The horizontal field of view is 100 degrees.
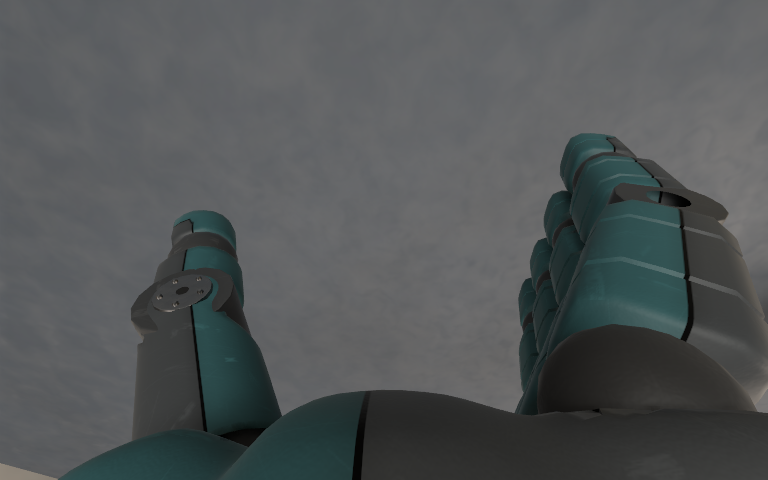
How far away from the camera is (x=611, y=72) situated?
331 mm

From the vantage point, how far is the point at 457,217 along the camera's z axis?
0.422 m

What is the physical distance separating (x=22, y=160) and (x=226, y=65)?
0.923ft

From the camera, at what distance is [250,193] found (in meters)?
0.402

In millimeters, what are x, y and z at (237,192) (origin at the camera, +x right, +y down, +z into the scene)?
(-182, -59, 401)

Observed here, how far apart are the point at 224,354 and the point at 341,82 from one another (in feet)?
1.025

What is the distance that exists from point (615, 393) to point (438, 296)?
1.520ft

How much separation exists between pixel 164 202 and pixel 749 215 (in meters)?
0.759

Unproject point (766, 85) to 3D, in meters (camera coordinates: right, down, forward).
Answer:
(0.403, -0.163, 0.339)

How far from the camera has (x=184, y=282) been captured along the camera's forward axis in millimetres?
113

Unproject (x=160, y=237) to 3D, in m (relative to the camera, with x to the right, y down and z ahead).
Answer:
(-0.302, -0.003, 0.436)

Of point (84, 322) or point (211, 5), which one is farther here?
point (84, 322)

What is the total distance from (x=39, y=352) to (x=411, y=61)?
77.0 cm

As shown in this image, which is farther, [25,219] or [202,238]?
[25,219]

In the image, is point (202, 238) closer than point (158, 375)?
No

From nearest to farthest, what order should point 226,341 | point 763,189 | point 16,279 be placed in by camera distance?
point 226,341 < point 763,189 < point 16,279

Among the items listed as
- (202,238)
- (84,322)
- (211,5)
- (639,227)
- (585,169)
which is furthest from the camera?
(84,322)

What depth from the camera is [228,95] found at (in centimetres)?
34.0

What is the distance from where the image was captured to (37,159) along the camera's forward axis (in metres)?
0.376

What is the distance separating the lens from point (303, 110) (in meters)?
0.349

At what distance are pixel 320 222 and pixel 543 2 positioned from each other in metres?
0.330

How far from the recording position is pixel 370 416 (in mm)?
33

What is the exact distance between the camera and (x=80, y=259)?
0.454m
